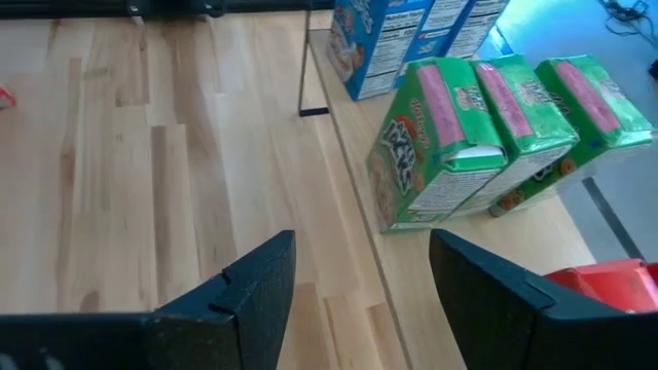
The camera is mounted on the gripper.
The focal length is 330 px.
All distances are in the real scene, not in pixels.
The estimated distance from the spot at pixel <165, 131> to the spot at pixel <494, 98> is 41.6 cm.
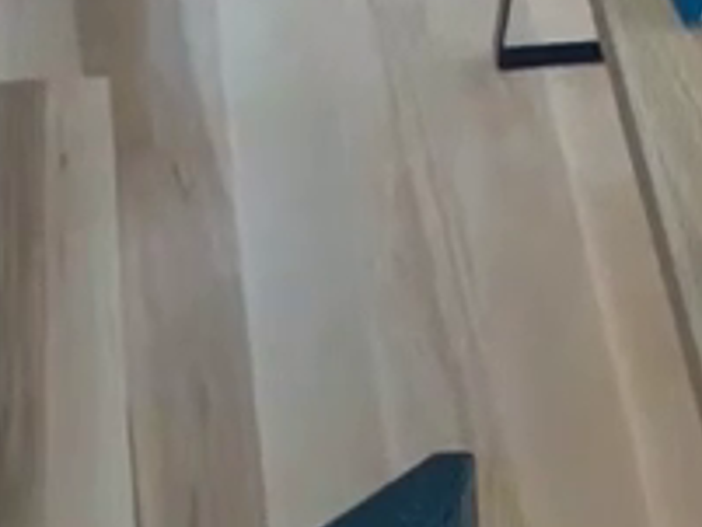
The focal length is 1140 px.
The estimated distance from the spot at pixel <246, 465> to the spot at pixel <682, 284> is 19.3 cm.
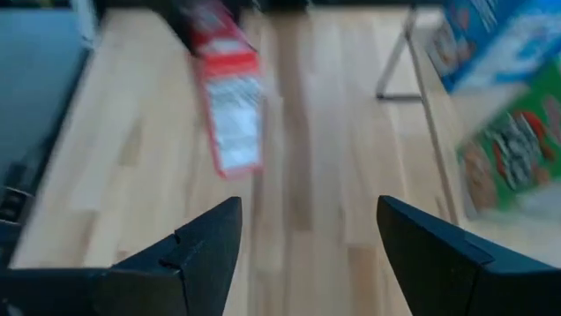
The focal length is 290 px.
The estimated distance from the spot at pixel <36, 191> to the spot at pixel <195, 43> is 40.8 cm.
